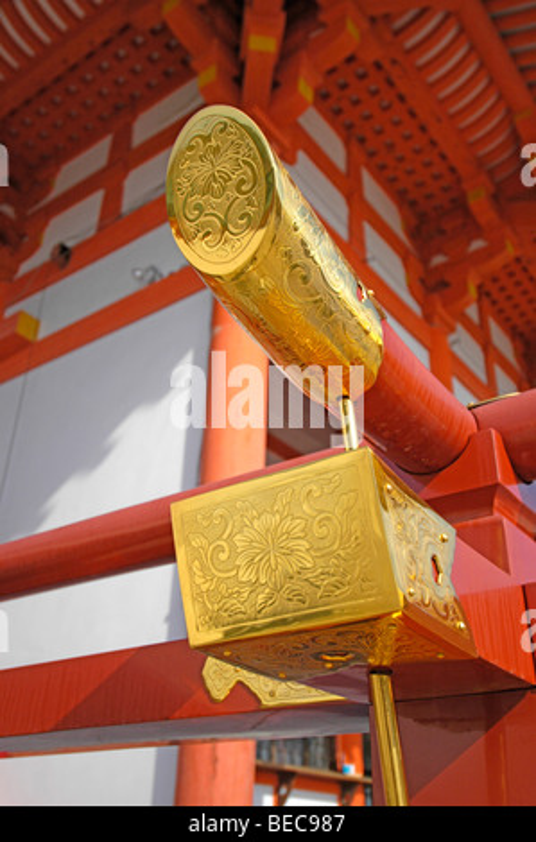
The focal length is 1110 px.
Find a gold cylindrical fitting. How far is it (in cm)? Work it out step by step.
Location: (271, 257)
Edges: (189, 124), (357, 396)
Apparent size = √((357 − 189)² + (396 − 124)²) = 320 px
True size ≈ 24.5 cm
Depth = focal length × true size ÷ apparent size = 1110 × 24.5 ÷ 320 = 85.0 cm
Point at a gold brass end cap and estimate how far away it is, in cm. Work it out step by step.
Location: (221, 190)
Edges: (217, 274), (223, 106)
Apparent size = √((223 − 217)² + (274 − 106)²) = 168 px
True size ≈ 12.7 cm
Depth = focal length × true size ÷ apparent size = 1110 × 12.7 ÷ 168 = 83.9 cm
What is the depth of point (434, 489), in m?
1.118
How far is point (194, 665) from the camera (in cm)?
121.6
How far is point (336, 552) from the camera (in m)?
0.827
